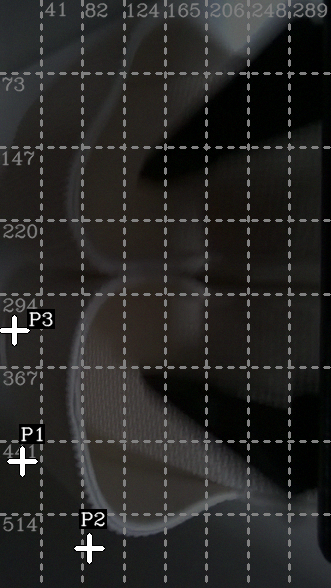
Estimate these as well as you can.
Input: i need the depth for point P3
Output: 20.1 cm.
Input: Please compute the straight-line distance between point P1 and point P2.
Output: 8.1 cm.
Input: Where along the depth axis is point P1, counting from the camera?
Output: 22.5 cm.
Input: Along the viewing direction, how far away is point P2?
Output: 22.0 cm.
